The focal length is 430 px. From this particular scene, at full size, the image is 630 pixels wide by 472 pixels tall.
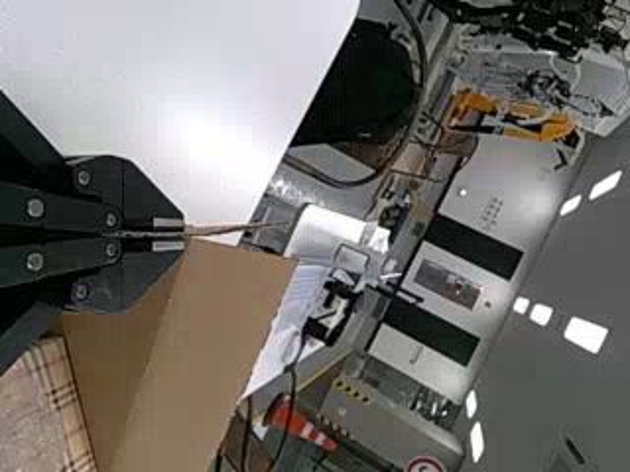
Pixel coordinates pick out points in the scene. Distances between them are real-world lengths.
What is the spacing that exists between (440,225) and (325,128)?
8857 mm

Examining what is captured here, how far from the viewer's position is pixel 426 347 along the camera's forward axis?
951.5 cm

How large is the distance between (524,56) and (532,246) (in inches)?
223.65

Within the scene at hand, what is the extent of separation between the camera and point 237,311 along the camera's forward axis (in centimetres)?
31.4

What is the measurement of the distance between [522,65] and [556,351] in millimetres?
3539

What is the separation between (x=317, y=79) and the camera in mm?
549

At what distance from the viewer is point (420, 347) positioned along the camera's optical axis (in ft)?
31.37

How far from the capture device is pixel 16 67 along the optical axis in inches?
10.42

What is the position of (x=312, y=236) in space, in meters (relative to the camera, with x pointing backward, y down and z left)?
(-1.165, 0.003, 0.006)

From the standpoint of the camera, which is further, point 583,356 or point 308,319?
point 583,356

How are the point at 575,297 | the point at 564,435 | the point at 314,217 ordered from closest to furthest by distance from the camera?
1. the point at 314,217
2. the point at 564,435
3. the point at 575,297

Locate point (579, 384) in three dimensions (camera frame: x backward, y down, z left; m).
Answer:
(-4.098, 1.525, -2.702)

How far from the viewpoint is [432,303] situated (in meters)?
9.57

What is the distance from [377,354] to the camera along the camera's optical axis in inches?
388.49

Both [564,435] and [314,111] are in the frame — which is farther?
[564,435]

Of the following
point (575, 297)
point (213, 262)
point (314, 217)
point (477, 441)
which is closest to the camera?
point (213, 262)

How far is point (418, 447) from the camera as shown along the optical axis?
288.15 inches

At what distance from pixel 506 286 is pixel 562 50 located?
7307 millimetres

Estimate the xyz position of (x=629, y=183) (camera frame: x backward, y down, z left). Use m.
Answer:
(-5.395, -0.713, -4.276)

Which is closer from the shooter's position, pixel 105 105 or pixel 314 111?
pixel 105 105

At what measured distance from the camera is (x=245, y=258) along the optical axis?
0.30 m

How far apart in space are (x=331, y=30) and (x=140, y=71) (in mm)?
276

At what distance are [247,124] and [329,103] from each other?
757 mm
